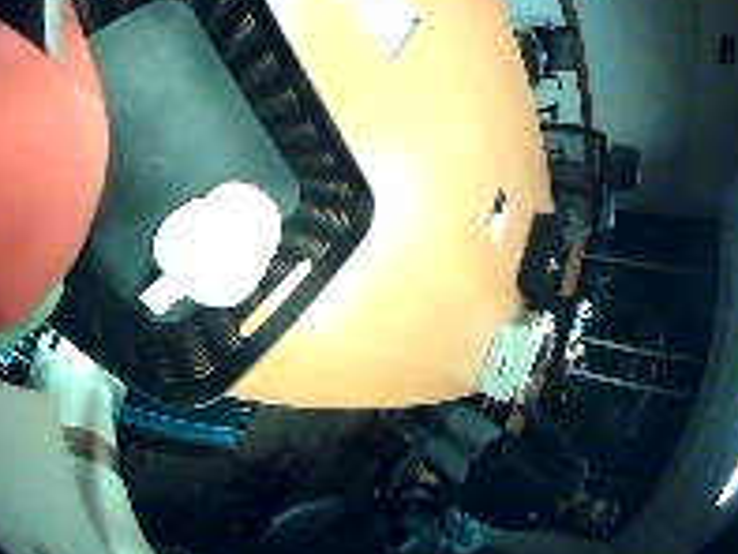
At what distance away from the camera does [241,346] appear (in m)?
0.275

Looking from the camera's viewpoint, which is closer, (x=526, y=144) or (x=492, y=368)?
(x=526, y=144)

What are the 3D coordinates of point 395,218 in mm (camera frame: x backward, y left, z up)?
(-549, -53, 112)

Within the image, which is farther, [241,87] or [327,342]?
[327,342]

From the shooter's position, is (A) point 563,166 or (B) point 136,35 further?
(A) point 563,166

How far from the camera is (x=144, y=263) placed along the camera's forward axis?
0.888 ft

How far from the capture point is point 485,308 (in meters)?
1.107

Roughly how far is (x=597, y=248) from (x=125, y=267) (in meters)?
5.459

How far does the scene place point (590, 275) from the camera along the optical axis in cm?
415.5

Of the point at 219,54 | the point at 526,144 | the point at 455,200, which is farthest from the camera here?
the point at 526,144

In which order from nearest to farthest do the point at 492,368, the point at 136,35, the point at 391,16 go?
the point at 136,35 < the point at 391,16 < the point at 492,368

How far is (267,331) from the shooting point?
0.279 meters

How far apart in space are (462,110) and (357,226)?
542 millimetres

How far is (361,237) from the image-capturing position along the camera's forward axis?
307 millimetres

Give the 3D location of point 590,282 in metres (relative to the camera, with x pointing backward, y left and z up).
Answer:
(-4.139, -3.687, -0.388)

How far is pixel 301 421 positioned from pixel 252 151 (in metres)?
1.802

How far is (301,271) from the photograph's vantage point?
0.439m

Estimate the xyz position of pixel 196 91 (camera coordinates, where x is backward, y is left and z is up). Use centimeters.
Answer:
(-23.2, 20.0, 19.6)

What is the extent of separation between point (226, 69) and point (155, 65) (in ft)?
0.287

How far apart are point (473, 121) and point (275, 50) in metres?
0.666

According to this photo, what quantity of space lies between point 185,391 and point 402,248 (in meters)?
0.465

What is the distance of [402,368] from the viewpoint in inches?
30.10

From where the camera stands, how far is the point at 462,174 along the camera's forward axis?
69.7 centimetres
